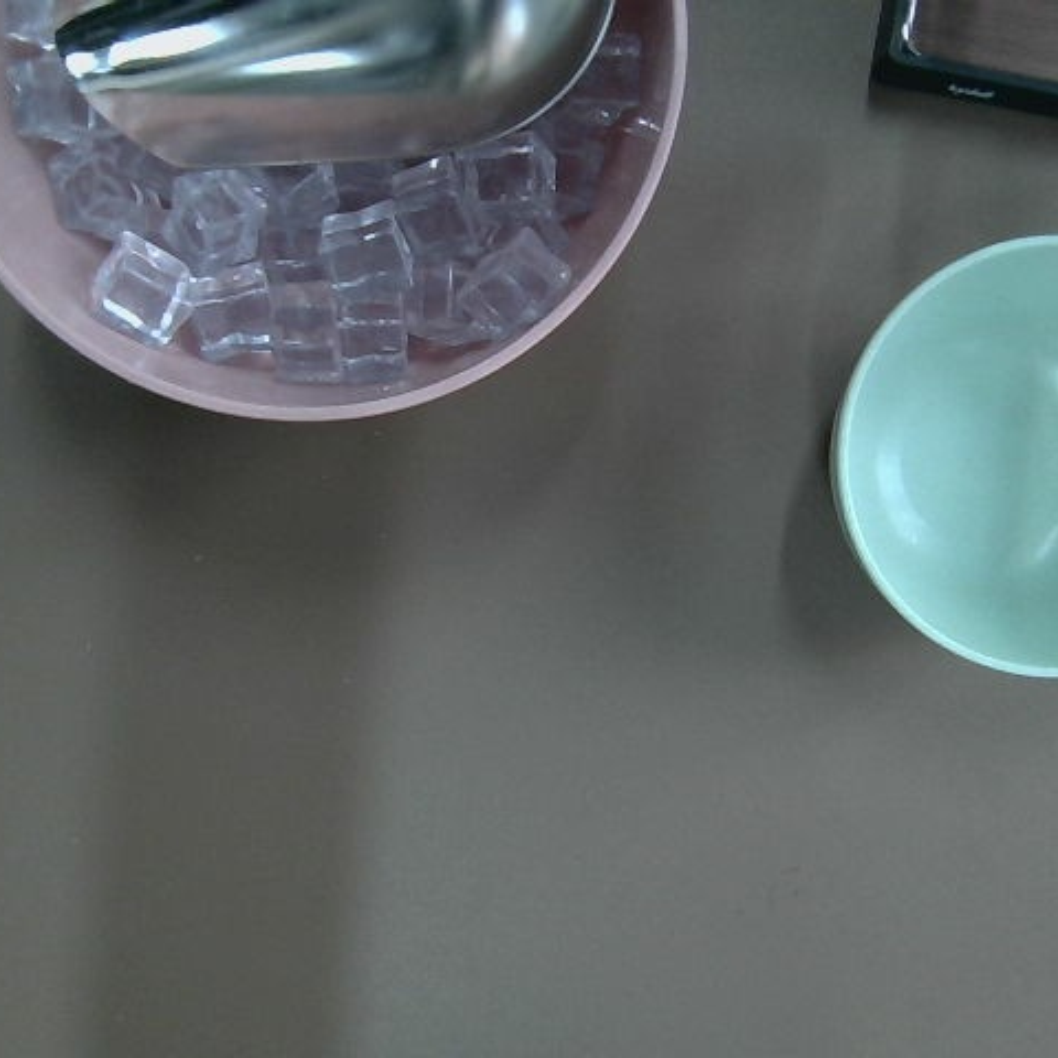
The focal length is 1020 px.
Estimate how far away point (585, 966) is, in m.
0.36
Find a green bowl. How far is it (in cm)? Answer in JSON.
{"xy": [1034, 439], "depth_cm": 36.1}
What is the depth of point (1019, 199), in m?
0.37
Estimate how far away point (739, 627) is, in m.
0.37
